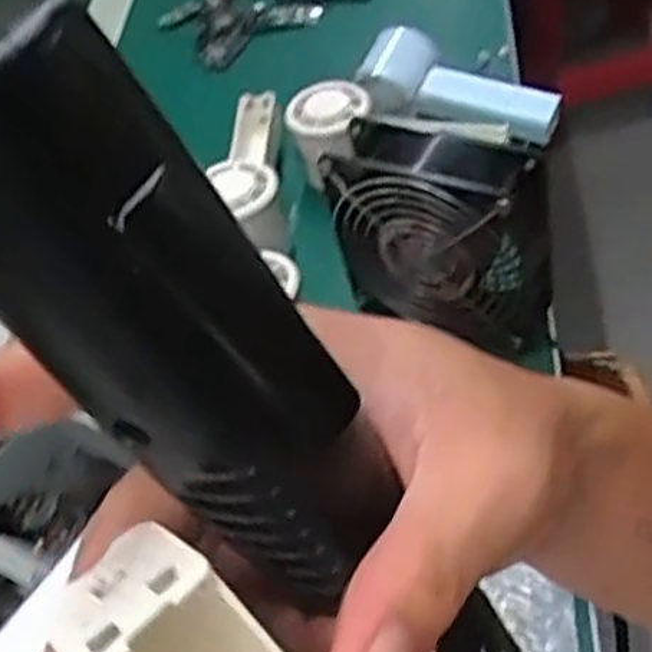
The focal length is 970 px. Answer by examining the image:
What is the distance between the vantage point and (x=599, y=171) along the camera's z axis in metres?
1.510

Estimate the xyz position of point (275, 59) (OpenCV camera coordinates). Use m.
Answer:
(-0.046, -0.245, 0.909)

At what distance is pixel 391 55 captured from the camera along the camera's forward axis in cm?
72.8

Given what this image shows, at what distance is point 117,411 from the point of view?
165mm

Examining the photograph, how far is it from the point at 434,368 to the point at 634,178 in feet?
4.494

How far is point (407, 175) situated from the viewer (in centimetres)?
50.3

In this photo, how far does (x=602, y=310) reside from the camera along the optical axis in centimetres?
158.8

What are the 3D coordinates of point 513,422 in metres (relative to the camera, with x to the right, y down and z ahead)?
(0.040, 0.021, 0.204)

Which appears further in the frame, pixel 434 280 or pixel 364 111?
pixel 364 111

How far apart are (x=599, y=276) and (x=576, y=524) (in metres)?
1.373

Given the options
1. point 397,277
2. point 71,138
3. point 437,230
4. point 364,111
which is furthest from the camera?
point 364,111

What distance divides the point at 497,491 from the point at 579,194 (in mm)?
1432

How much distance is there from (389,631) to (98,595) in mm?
52

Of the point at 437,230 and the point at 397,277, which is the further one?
the point at 397,277

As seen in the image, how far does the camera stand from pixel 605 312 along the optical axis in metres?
1.588

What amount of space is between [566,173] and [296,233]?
3.163ft

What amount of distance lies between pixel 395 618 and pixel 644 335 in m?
1.499

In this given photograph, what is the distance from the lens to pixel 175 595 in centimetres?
15.9

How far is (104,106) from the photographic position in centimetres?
14.9

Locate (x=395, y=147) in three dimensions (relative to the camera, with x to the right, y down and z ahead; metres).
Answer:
(0.039, -0.101, 0.547)

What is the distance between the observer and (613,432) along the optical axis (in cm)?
25.3

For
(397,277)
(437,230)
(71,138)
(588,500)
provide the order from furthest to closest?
(397,277) > (437,230) > (588,500) > (71,138)

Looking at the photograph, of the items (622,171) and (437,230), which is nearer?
(437,230)
